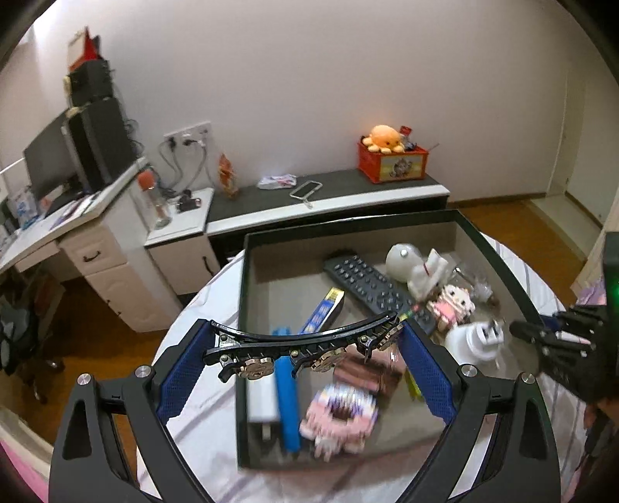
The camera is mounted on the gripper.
The 3D distance between the point at (143, 299) and the point at (230, 289) comes to 86.5 centimeters.
Going straight from the point at (166, 184) to the point at (171, 300) covers 59.7 centimeters.
Of the point at (166, 184) and the point at (484, 251), the one sitting further away is the point at (166, 184).
